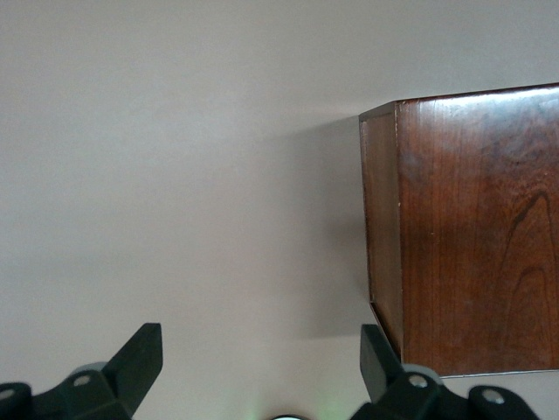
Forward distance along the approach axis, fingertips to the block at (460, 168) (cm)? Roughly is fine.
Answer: About 22 cm, forward only.
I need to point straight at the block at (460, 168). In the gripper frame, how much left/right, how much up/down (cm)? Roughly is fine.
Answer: The gripper should go 21 cm to the right and 9 cm up.
